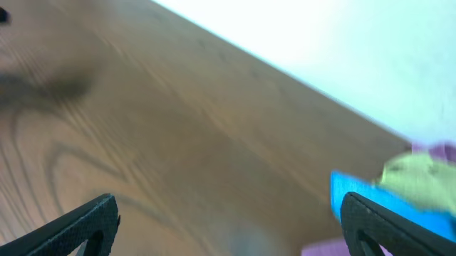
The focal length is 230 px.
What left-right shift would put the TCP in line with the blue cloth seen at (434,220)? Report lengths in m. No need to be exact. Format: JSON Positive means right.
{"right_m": 0.29}

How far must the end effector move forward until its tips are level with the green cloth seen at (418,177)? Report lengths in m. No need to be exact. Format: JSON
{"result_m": 0.23}

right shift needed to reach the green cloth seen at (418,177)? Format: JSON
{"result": true}

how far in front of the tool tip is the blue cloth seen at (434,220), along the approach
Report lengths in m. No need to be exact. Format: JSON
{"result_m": 0.17}

